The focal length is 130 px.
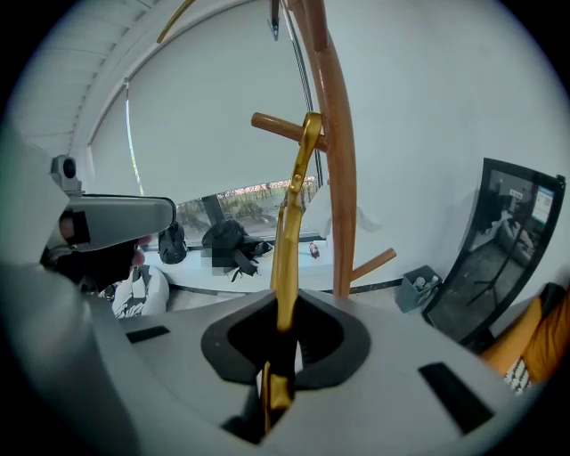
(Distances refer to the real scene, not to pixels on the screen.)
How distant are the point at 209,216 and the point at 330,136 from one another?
1215 mm

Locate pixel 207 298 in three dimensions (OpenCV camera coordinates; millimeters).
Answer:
(-804, 748, 1143)

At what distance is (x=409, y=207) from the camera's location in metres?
0.63

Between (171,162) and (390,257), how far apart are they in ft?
4.67

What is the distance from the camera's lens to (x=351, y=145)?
0.394ft

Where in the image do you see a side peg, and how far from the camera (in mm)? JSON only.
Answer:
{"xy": [272, 123], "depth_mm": 126}

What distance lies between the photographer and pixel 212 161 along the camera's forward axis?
2.729 ft

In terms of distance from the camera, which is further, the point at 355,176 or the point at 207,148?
the point at 207,148

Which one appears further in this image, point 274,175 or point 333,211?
point 274,175

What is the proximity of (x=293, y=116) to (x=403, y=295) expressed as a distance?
1433mm

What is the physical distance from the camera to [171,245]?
3.549ft

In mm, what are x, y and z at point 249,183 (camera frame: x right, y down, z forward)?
(-260, -288, 886)

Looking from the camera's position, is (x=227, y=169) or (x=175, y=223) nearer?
(x=227, y=169)

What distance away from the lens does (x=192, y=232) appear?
1.33 meters

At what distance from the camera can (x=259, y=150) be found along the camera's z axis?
785mm

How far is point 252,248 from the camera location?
1.03m

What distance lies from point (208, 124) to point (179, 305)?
172.3 cm

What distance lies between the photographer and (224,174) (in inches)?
34.20
